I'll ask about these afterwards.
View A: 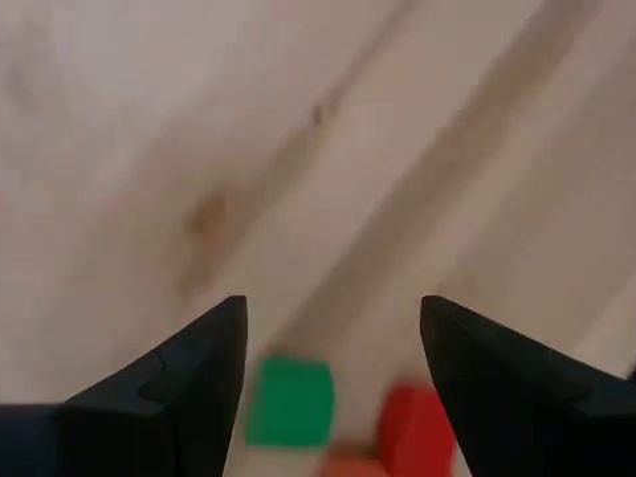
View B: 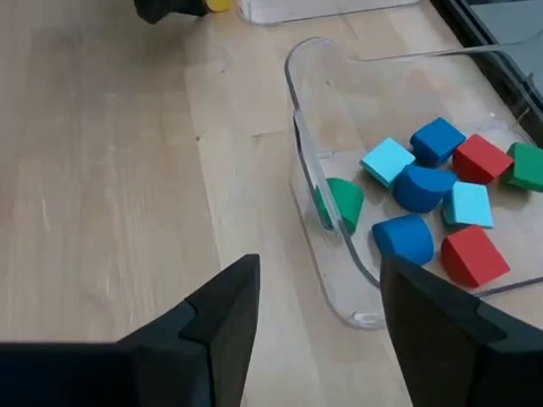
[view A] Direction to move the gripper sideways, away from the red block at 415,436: left.
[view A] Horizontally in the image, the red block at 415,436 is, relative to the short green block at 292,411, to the right.
